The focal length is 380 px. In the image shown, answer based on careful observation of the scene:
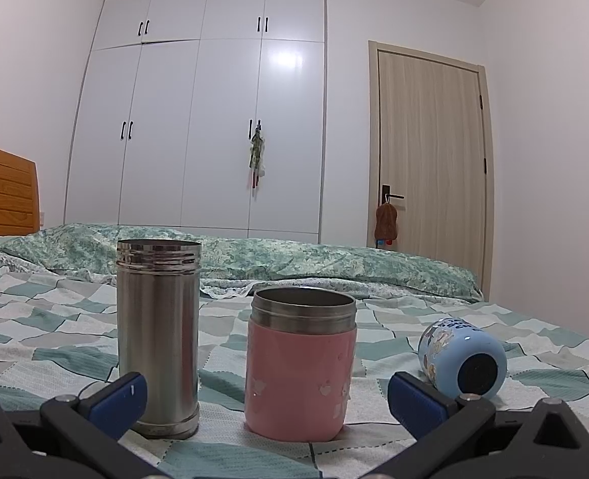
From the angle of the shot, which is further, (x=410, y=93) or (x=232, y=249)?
(x=410, y=93)

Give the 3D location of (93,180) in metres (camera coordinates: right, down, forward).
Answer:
(-1.341, -0.424, 2.283)

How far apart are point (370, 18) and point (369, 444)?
284.6 centimetres

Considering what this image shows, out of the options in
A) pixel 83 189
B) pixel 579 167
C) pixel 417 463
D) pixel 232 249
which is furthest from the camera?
pixel 83 189

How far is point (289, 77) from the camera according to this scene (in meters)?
2.360

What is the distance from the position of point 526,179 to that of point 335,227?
4.213 feet

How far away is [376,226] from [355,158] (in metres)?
0.448

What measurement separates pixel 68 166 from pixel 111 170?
0.353m

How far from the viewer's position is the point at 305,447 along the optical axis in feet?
0.784

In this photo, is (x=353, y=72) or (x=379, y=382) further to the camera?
(x=353, y=72)

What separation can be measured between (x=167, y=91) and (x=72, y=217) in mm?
1068

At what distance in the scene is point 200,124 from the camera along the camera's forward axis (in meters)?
2.323

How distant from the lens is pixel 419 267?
47.29 inches

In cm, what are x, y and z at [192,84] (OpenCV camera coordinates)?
(-66.1, -104.9, 233.0)

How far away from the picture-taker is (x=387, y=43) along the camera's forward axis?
94.67 inches

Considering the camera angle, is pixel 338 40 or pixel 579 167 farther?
pixel 338 40

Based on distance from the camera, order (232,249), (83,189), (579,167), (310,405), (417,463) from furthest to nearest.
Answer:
1. (83,189)
2. (579,167)
3. (232,249)
4. (310,405)
5. (417,463)

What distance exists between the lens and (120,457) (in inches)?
2.43

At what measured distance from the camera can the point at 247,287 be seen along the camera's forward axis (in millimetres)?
1041

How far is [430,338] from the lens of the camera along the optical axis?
0.405m

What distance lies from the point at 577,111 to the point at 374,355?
76.38 inches

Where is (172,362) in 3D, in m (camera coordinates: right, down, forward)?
(-0.085, 0.085, 0.245)

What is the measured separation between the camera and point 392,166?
2.368 meters
